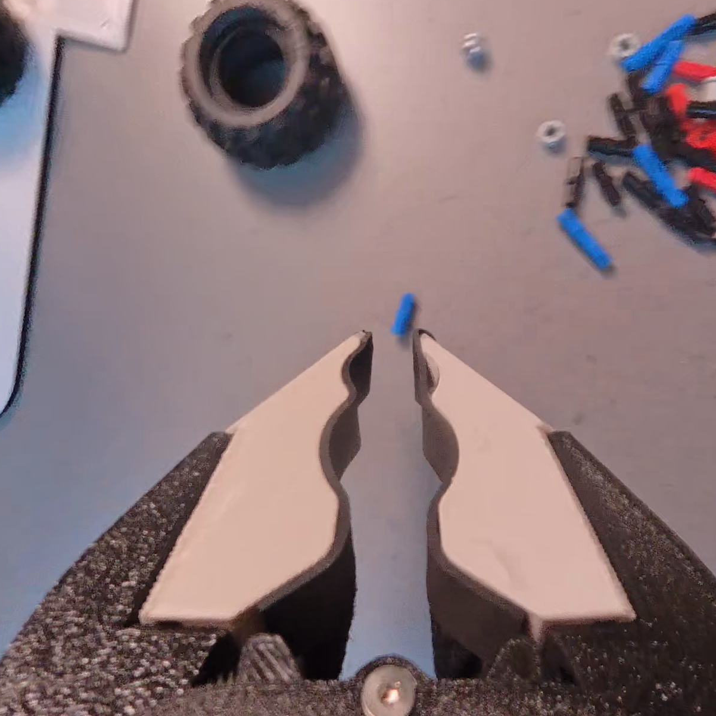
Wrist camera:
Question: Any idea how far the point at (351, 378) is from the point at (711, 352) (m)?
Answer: 0.128 metres

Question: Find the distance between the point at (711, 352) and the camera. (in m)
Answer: 0.154 metres

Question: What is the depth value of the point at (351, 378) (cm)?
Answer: 11.9 centimetres

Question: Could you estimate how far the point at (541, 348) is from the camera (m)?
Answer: 0.168 metres

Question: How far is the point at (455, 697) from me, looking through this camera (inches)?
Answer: 1.9 inches

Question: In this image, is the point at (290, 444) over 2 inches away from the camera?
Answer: yes

